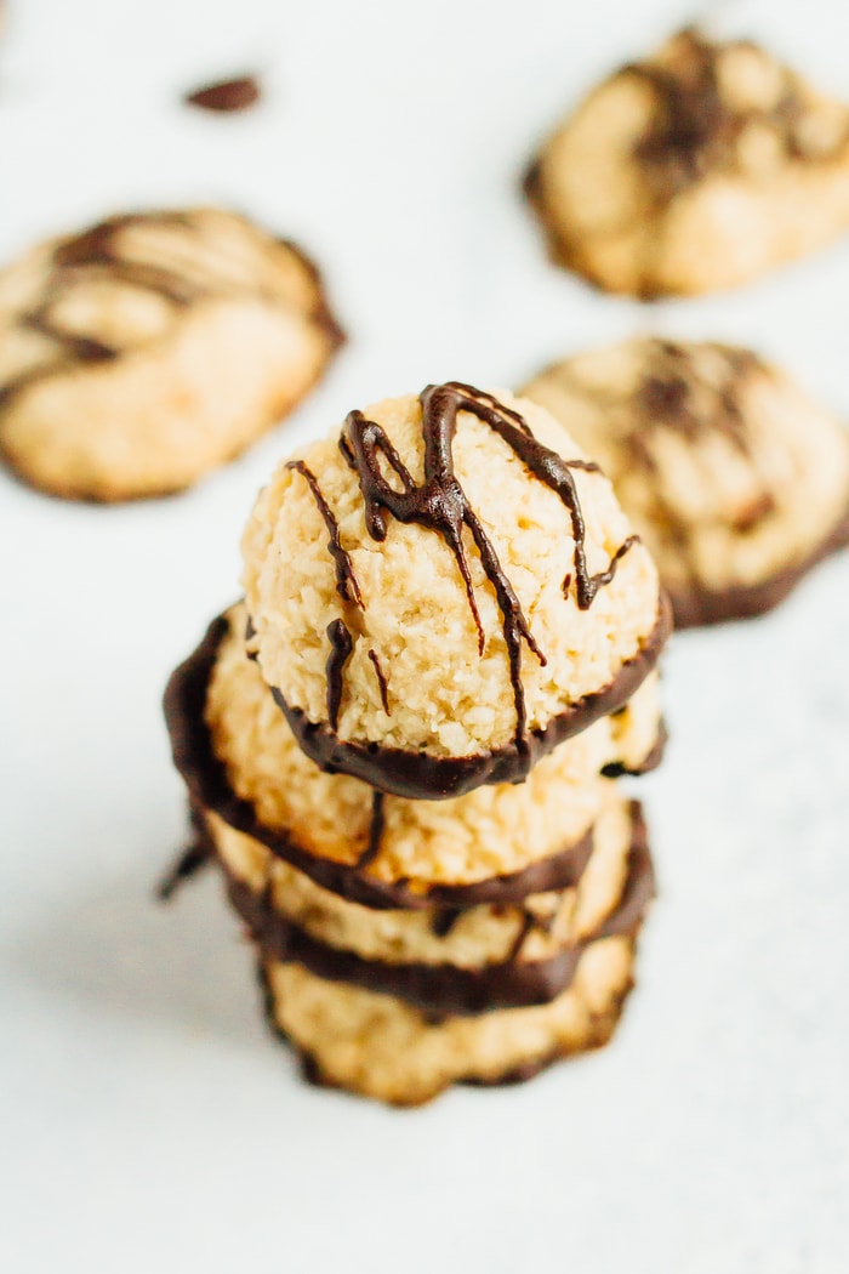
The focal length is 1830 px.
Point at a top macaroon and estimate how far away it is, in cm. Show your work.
Position in the image: (445, 592)
Edges: (248, 604), (656, 581)
Size in the image = √((656 − 248)² + (604 − 581)²) = 409 px
Physical size ≈ 4.5 cm
Depth = focal length × physical size / size in the image = 1830 × 4.5 / 409 = 20.1 cm
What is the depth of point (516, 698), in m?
0.199
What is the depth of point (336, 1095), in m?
0.280
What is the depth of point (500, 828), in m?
0.226
